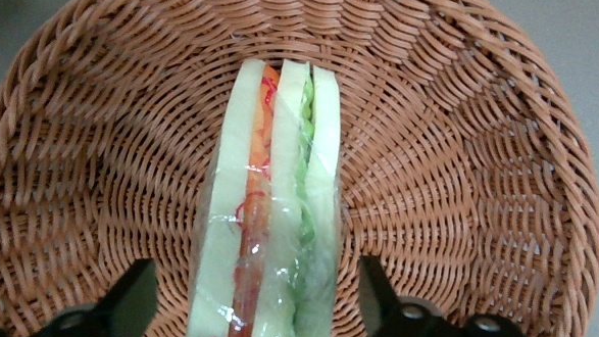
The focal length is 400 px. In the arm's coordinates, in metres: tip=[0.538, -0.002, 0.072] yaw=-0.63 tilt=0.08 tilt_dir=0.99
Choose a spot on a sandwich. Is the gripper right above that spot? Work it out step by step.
Sandwich: at (275, 219)
Where the gripper would land: (283, 268)
Gap right in the picture ≈ -0.001 m
Gap up in the picture ≈ 0.027 m
Picture right, in the arm's axes = (cos(yaw), sin(yaw)) = (cos(-0.63), sin(-0.63)) = (0.808, -0.589)
Picture up, in the arm's axes = (-sin(yaw), cos(yaw)) = (0.589, 0.808)
Move = gap right * picture right + gap up * picture up = -0.001 * (0.808, -0.589) + 0.027 * (0.589, 0.808) = (0.015, 0.022) m
New position = tip + move = (0.538, -0.002) + (0.015, 0.022) = (0.553, 0.020) m
Length of the move = sqrt(0.015^2 + 0.022^2) = 0.027 m
Lined up (within 0.02 m)? 0.027 >= 0.02, so no
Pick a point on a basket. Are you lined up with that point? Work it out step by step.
Basket: at (452, 147)
Where the gripper would land: (283, 268)
Gap right in the picture ≈ 0.088 m
Gap up in the picture ≈ 0.044 m
Picture right, in the arm's axes = (cos(yaw), sin(yaw)) = (cos(-0.63), sin(-0.63)) = (0.808, -0.589)
Picture up, in the arm's axes = (-sin(yaw), cos(yaw)) = (0.589, 0.808)
Move = gap right * picture right + gap up * picture up = 0.088 * (0.808, -0.589) + 0.044 * (0.589, 0.808) = (0.097, -0.016) m
New position = tip + move = (0.538, -0.002) + (0.097, -0.016) = (0.635, -0.018) m
Length of the move = sqrt(0.097^2 + (-0.016)^2) = 0.098 m
Lined up (within 0.02 m)? 0.098 >= 0.02, so no
